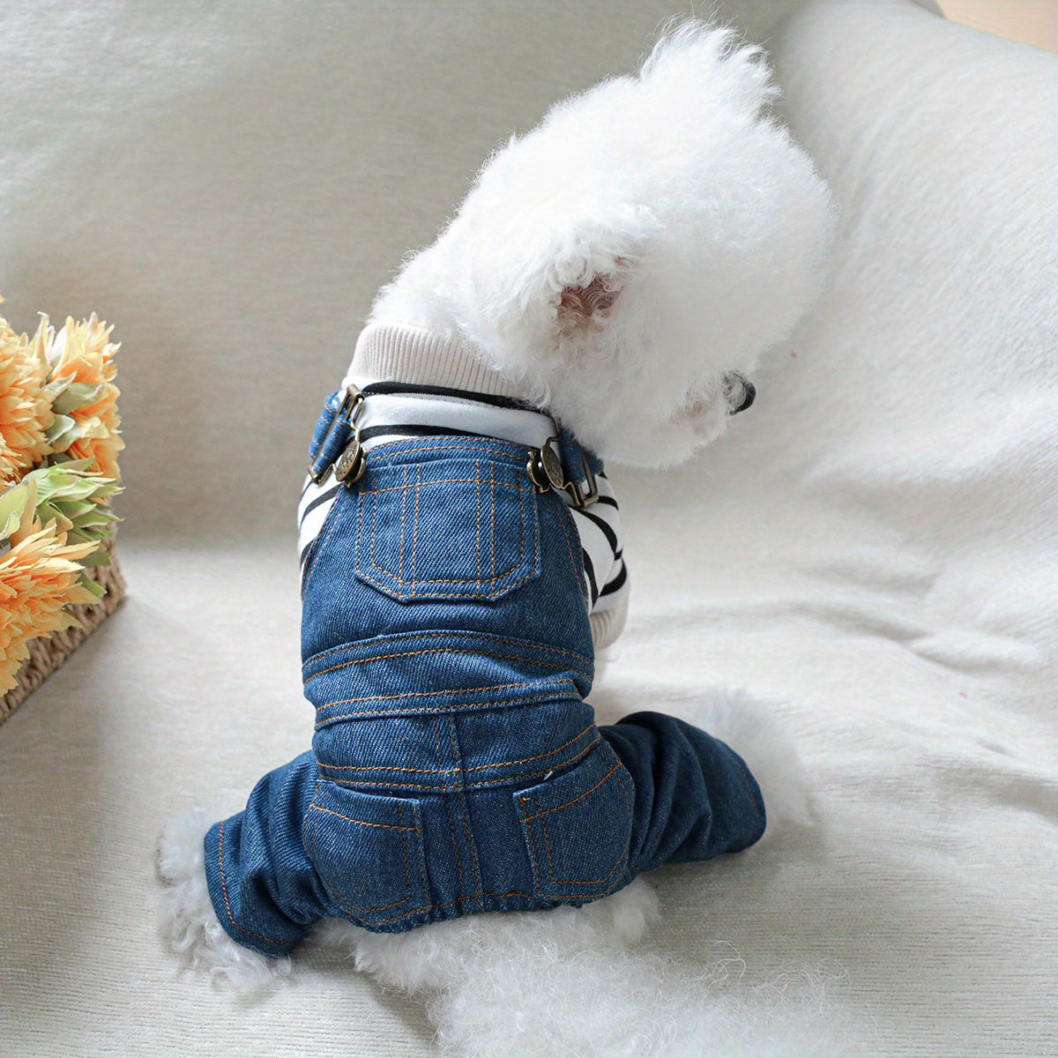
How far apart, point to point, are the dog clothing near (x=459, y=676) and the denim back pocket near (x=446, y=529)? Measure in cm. They're about 6.7 cm apart.
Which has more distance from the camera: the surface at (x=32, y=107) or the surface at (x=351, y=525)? It would be the surface at (x=32, y=107).
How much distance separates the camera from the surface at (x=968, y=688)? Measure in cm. Roughly 90.8 cm from the viewpoint.
